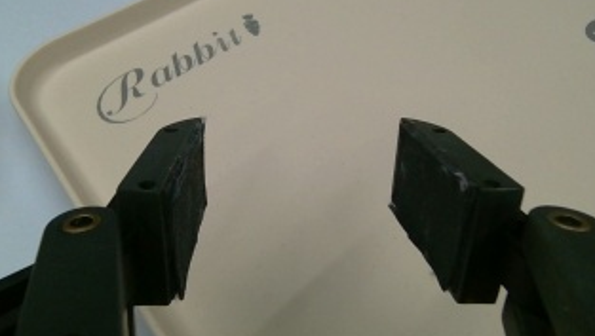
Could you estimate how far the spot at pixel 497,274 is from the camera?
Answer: 8.3 centimetres.
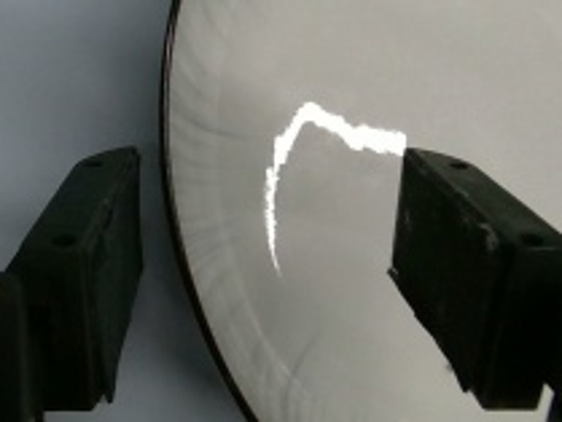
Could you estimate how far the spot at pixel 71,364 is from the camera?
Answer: 7.1 centimetres.
